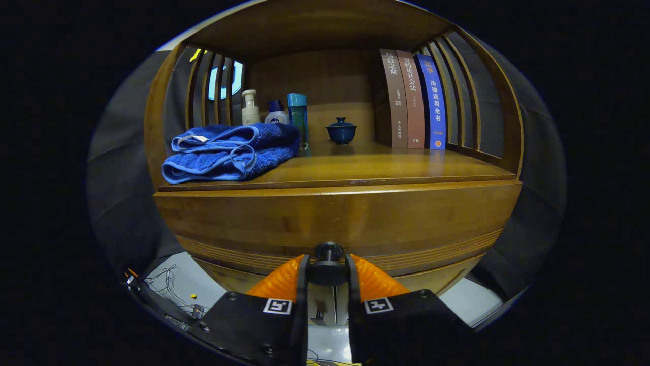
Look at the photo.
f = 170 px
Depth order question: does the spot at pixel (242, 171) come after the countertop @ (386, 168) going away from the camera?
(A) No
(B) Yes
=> (A)
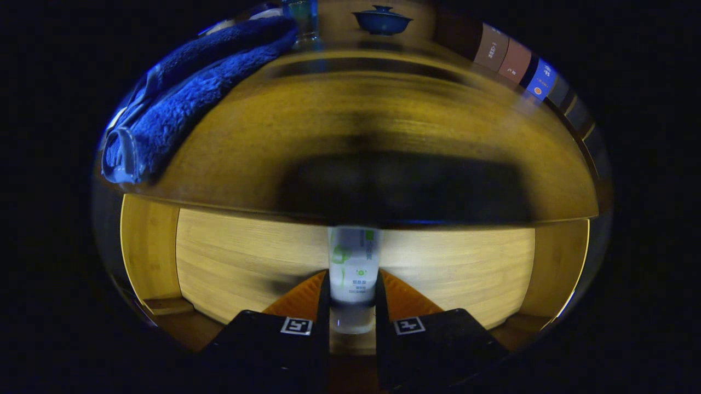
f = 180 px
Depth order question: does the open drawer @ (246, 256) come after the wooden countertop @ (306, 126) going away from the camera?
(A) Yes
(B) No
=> (A)
